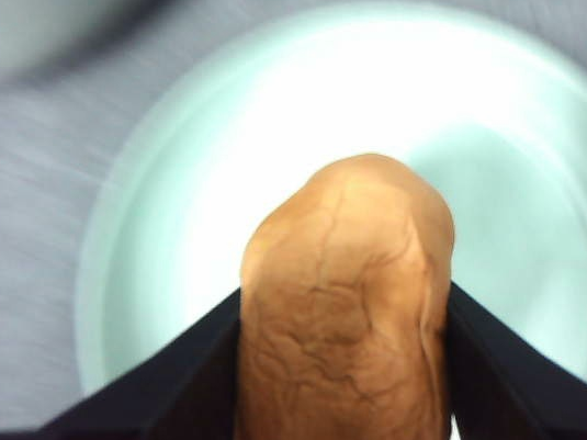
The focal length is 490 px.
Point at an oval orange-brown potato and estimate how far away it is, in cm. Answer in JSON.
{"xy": [347, 266], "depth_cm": 8.9}
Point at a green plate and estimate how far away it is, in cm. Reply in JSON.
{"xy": [559, 192], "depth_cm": 17.2}
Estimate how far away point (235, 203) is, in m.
0.200
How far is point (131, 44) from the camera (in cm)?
23.8
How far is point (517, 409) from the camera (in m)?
0.075
